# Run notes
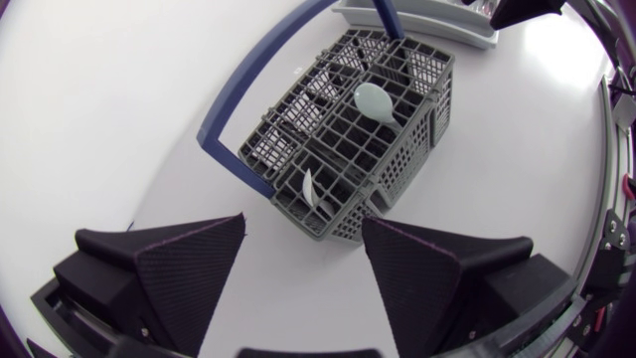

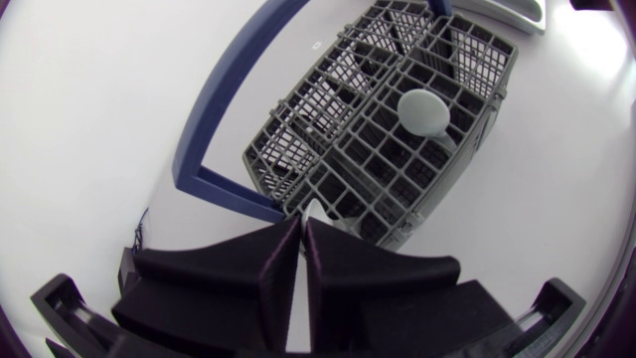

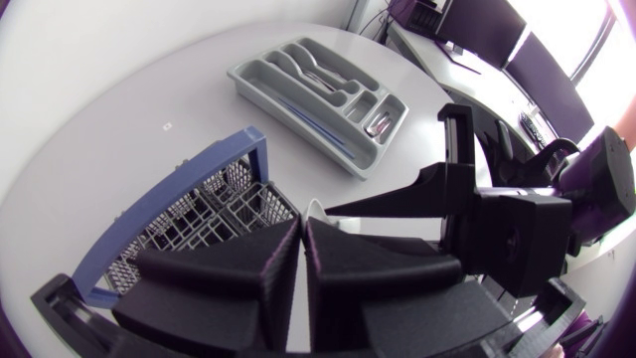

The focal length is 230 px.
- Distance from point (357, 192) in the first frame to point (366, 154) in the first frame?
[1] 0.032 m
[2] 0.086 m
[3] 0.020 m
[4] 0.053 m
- 1
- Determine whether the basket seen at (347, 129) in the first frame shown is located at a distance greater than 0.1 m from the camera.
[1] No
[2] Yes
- 2
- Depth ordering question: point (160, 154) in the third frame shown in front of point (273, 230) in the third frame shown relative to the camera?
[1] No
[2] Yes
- 1
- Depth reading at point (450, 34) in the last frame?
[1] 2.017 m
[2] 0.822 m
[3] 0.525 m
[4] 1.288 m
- 2
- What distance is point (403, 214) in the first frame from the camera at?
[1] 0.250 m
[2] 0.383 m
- 1
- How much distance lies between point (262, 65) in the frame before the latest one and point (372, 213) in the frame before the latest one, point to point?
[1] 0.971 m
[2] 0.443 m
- 2
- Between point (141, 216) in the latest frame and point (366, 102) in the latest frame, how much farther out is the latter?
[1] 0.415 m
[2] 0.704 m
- 1
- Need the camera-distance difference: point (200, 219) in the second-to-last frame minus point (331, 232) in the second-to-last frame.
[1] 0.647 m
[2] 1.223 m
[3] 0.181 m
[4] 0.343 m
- 4
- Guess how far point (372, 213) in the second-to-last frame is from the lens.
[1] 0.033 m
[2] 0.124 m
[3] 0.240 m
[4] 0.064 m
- 2
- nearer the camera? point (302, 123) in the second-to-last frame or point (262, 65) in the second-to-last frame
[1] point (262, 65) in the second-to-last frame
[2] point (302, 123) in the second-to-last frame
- 2
